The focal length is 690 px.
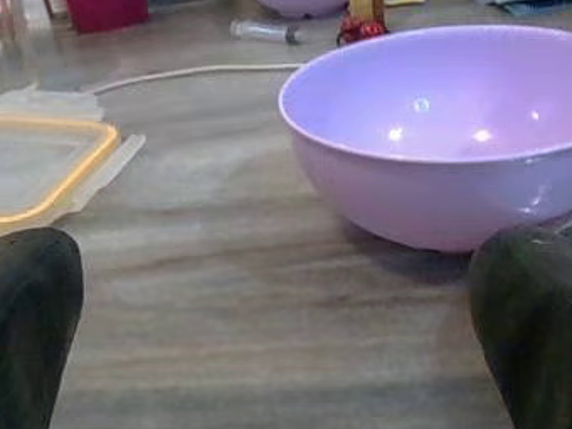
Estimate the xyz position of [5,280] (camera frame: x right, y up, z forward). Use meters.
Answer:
(-0.031, -0.007, 0.074)

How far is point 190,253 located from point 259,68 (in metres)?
0.237

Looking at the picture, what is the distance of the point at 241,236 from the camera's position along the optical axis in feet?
1.041

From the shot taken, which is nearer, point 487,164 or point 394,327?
point 487,164

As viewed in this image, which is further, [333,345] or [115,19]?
[115,19]

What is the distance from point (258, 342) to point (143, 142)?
0.188 metres

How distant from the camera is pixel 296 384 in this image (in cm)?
23.4

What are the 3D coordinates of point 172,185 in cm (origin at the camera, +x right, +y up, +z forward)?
(-6.2, 1.5, 37.0)

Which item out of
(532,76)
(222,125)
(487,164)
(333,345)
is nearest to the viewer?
(487,164)

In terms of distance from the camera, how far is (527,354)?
0.084 meters

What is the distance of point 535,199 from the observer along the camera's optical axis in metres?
0.233

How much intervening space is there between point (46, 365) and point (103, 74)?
507 millimetres

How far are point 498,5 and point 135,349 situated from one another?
1.453ft

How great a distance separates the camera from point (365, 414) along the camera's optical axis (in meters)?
0.219

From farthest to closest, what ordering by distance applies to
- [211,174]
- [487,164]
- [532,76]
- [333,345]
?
[211,174] > [532,76] > [333,345] > [487,164]

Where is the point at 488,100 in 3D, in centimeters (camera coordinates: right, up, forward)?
(9.4, 5.3, 32.4)

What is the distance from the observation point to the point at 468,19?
1.811 ft

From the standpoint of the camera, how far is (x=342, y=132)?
313 millimetres

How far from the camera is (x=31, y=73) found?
0.526m

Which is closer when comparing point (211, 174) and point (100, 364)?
point (100, 364)

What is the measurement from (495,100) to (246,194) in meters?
0.127

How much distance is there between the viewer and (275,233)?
0.315 meters
